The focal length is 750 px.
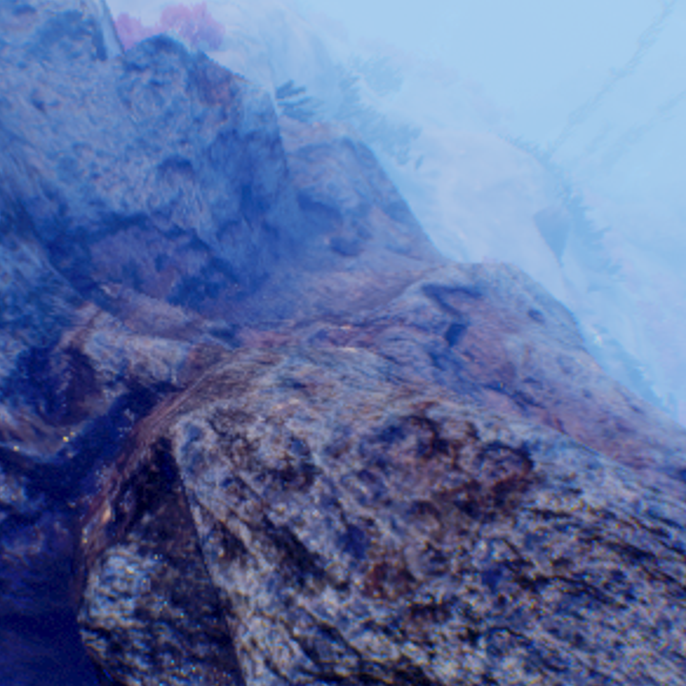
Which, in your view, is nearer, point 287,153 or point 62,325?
point 62,325

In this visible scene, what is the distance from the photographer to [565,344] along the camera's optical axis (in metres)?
7.47

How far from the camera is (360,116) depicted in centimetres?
2544

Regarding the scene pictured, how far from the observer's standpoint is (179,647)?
3.23 m

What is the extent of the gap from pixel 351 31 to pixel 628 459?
56101 mm

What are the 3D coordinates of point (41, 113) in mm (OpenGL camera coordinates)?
(-3100, 2342, -7273)

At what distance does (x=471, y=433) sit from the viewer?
131 inches

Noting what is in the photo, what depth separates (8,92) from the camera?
7.22m

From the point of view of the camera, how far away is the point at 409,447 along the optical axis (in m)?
3.34

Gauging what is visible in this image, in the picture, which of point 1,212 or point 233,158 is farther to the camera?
point 233,158

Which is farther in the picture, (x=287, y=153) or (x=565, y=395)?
(x=287, y=153)

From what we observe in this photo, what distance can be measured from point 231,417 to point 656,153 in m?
56.9

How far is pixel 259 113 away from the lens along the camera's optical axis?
8651 mm

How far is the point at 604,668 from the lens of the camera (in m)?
2.52

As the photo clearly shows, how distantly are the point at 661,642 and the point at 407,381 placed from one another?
2.30 meters

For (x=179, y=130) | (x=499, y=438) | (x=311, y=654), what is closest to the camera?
(x=311, y=654)

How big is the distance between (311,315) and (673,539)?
5.30 meters

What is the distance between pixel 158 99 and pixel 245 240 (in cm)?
180

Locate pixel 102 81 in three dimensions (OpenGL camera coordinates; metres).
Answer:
(-2.65, 2.85, -7.89)

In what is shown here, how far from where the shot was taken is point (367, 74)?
33126mm

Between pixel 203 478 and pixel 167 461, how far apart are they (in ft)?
0.97

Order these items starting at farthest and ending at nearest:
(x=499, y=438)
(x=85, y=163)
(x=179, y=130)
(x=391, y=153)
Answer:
(x=391, y=153) → (x=179, y=130) → (x=85, y=163) → (x=499, y=438)

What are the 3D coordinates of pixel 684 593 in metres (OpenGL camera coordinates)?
(1.06, -0.81, -2.67)
